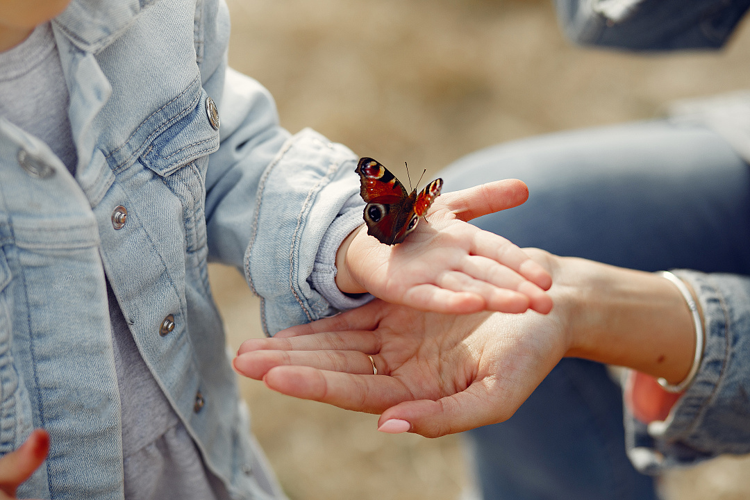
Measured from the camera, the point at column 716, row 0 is 44.1 cm away.
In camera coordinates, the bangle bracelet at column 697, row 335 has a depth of 37.7 cm.
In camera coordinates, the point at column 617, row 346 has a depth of 37.1 cm.
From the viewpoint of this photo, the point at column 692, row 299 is 38.5 cm away.
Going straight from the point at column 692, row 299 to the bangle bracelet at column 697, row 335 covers 2.0 cm.
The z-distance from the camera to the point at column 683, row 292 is 38.8 cm.
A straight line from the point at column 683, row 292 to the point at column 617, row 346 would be 5.2 cm long.
